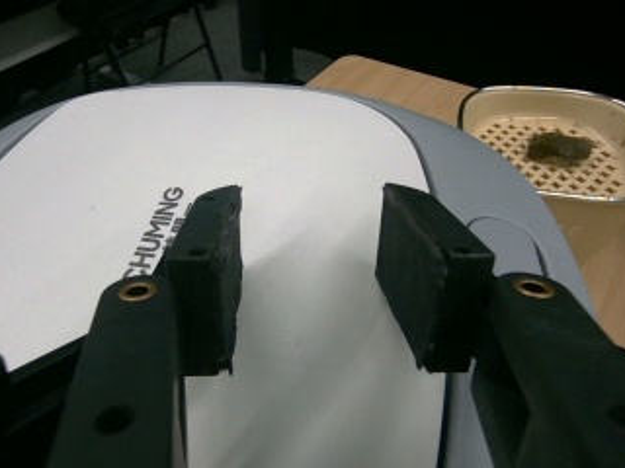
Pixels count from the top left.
In this image, the depth of the surface at [26, 104] is roughly 6.2 feet.
The depth of the surface at [92, 57] is 6.4 feet.
The camera is separated from the surface at [567, 153] by 1.1 feet.
The surface at [147, 43] appears at a camera distance of 6.8 feet.
Comparing the surface at [88, 51] with the surface at [356, 86], the object at greater depth is the surface at [88, 51].
The depth of the surface at [221, 34] is 7.0 feet.
The Euclidean distance from the surface at [567, 153] to the surface at [147, 43] measures 7.3 feet.
